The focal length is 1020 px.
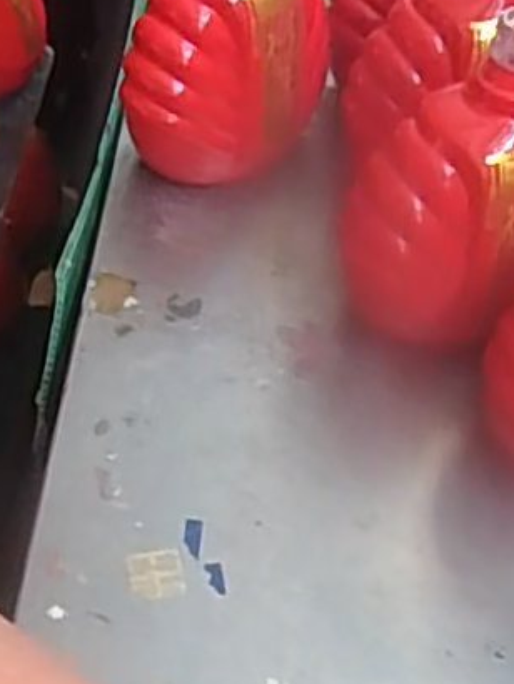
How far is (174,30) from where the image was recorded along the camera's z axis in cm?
54.2

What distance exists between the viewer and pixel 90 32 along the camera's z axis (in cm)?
147.8

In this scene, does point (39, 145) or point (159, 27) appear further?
point (39, 145)

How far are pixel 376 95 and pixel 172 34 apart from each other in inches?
4.61

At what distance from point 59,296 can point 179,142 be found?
11.7 cm

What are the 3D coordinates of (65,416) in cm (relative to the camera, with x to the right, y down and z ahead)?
(-9.2, 3.6, 48.8)

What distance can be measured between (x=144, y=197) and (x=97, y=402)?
0.162 m

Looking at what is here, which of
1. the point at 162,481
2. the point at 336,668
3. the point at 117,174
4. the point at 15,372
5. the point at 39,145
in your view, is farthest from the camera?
the point at 39,145

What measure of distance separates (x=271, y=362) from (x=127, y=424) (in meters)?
0.085

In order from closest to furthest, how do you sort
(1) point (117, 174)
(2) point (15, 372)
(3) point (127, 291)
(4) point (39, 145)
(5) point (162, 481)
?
(5) point (162, 481) → (3) point (127, 291) → (1) point (117, 174) → (2) point (15, 372) → (4) point (39, 145)

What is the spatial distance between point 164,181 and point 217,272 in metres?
0.082

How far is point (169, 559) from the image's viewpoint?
43.4 centimetres

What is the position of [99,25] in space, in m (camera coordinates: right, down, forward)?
(-0.227, -0.454, 1.469)

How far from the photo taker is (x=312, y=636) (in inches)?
16.43

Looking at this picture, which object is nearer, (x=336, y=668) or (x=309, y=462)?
(x=336, y=668)

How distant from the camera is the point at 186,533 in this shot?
0.446 meters

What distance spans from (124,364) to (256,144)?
0.536 feet

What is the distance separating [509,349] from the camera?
0.450 meters

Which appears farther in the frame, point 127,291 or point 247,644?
point 127,291

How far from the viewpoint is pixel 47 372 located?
1.737 ft

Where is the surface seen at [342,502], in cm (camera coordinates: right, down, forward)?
(4.0, 7.5, 47.1)

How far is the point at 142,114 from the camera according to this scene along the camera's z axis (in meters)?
0.571

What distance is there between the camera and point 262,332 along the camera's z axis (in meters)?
0.534
